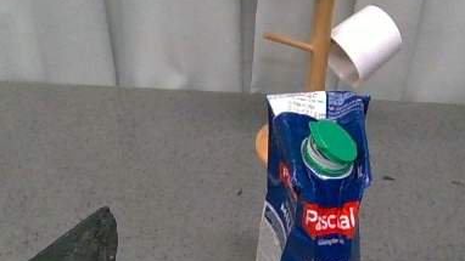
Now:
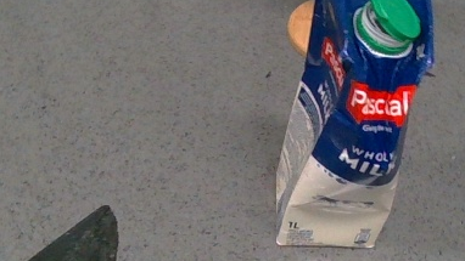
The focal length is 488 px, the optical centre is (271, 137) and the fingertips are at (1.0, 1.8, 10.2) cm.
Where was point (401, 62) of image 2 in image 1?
[345, 181]
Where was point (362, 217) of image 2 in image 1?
out of view
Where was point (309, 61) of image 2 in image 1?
[272, 181]
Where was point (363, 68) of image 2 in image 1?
[312, 190]
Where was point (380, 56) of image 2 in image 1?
[326, 178]
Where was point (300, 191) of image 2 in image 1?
out of view
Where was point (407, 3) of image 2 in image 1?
[344, 130]
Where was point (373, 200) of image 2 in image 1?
out of view
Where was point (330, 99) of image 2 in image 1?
[290, 217]
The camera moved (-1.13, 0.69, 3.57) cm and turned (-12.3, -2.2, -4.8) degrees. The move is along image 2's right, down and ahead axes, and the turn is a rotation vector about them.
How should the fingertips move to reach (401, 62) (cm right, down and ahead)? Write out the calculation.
Same point in image 1: (345, 181)
Lens distortion: small
With the camera's turn undone = (345, 181) rotated by (12.3, 2.2, 4.8) degrees = (365, 83)
Disparity in x = 365 − 401 = -36 px
Pixels from centre = 365 − 271 = 94 px
Depth = (focal length × move right − pixels from centre × move ahead) / disparity = (488 × (-1.13) − 94 × 3.57) / (-36) = (-551.44 − 335.58) / (-36) = -887.02 / (-36) = 24.6 cm
Right of the camera = (x − centre x) × depth / focal length = (401 − 271) × 24.6 / 488 = 6.6 cm
Down from the camera = (y − centre y) × depth / focal length = (62 − 137) × 24.6 / 488 = -3.8 cm
From the fingertips = (right, down, depth) − fingertips = (6.6, -3.8, 24.6) − (1.0, 1.8, 10.2) = (5.6, -5.6, 14.4) cm
Would closing now pinch that exact spot? no
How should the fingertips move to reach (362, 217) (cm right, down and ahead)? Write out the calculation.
Same point in image 1: out of view, so can't triangulate
Depth by eye ≈ 33.2 cm
Right of the camera = (x − centre x) × depth / focal length = (362 − 271) × 33.2 / 488 = 6.2 cm
Down from the camera = (y − centre y) × depth / focal length = (217 − 137) × 33.2 / 488 = 5.4 cm
From the fingertips = (right, down, depth) − fingertips = (6.2, 5.4, 33.2) − (1.0, 1.8, 10.2) = (5.2, 3.6, 23.0) cm
Would closing now pinch that exact spot? no
